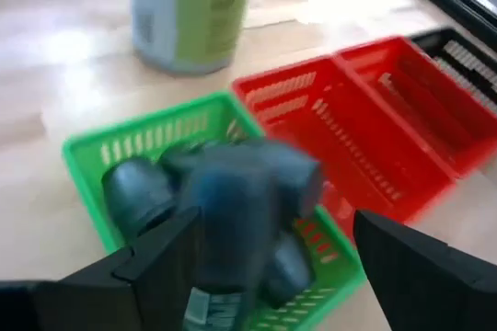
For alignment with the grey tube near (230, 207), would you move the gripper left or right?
Left
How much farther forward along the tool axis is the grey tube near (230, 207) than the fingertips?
About 16 millimeters
